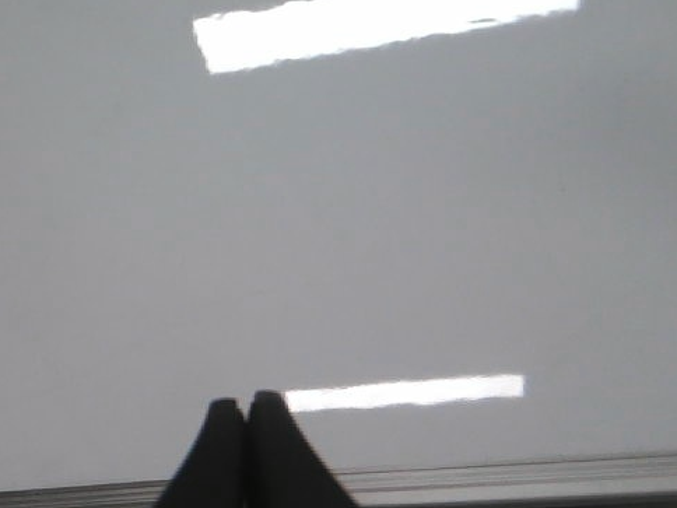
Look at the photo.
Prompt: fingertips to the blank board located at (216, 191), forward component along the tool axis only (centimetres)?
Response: Approx. 24.9 cm.

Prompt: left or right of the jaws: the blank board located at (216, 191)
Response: Left.

